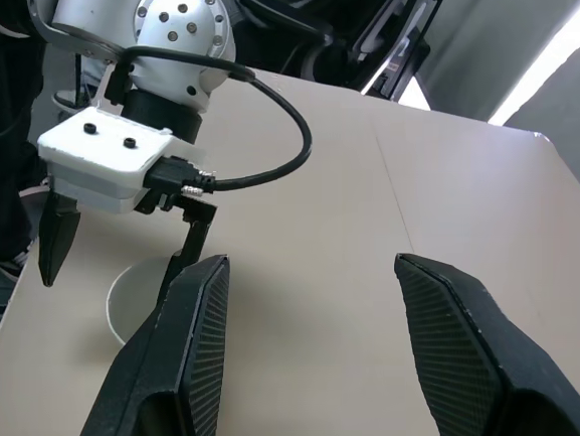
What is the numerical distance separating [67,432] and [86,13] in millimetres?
269

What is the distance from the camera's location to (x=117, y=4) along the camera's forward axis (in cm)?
22.1

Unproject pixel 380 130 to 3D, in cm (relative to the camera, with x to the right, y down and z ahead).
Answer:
(14.3, -13.8, 63.9)

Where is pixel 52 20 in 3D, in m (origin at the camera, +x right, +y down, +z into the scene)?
(-0.137, -0.114, 0.223)

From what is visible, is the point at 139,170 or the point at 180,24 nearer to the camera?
the point at 139,170

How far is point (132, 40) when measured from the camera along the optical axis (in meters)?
0.229

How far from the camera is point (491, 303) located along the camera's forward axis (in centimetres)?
7.5

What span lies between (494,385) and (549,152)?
0.859 m

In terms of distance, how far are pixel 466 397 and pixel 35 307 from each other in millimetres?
334

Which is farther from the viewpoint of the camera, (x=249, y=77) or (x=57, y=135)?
(x=249, y=77)

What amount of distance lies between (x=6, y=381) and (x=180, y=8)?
27.6 cm

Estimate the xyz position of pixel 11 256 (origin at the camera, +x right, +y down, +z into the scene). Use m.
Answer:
(-0.726, 0.100, 0.995)

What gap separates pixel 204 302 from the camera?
0.242ft

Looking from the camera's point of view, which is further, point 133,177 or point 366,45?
point 366,45

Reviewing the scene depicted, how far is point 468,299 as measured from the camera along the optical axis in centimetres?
7.5

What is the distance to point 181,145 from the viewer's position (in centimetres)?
21.4

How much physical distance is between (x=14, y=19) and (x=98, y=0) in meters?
0.099

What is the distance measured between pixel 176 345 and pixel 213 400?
0.017 m

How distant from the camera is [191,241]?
25.8 cm

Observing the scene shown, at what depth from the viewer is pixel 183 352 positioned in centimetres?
6.3

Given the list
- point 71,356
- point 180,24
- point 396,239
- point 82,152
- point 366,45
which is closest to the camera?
point 82,152

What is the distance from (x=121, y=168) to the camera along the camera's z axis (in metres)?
0.171

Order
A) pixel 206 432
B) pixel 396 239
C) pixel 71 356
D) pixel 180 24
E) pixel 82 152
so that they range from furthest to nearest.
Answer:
1. pixel 396 239
2. pixel 71 356
3. pixel 180 24
4. pixel 82 152
5. pixel 206 432
